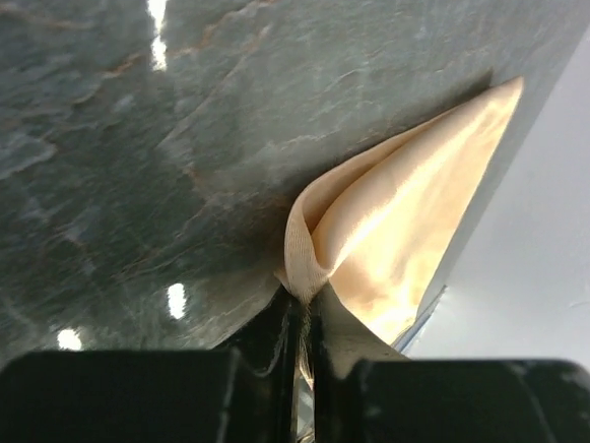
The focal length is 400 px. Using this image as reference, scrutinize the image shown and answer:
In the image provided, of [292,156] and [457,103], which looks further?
[457,103]

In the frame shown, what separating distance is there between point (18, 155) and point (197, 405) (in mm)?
55

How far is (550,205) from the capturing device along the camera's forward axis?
0.571 meters

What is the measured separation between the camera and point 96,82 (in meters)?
0.067

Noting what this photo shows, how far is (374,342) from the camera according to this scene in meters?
0.082

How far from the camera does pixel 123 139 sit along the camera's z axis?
3.02 inches

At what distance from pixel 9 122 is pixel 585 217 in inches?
26.37

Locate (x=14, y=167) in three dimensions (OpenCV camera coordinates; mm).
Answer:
(-45, -9, 65)

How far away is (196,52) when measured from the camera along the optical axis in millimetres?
79

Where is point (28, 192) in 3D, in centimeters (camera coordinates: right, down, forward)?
(-4.5, -0.5, 6.8)

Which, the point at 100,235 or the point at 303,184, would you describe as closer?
the point at 100,235

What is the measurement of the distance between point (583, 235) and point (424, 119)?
1.686 feet

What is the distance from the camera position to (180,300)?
117mm

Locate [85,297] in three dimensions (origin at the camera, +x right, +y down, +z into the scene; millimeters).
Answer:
(-47, 17, 89)

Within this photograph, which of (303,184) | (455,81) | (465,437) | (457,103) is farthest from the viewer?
(457,103)

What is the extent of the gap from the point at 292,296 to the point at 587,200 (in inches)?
23.25

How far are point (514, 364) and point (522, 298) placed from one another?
29.31 inches

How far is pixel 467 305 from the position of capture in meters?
0.743

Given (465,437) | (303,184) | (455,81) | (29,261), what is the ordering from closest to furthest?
(465,437), (29,261), (303,184), (455,81)

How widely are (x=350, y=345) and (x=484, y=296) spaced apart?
2.369 ft

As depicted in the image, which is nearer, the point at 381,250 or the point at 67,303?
the point at 67,303

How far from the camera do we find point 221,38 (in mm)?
81

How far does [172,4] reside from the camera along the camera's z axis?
0.070m
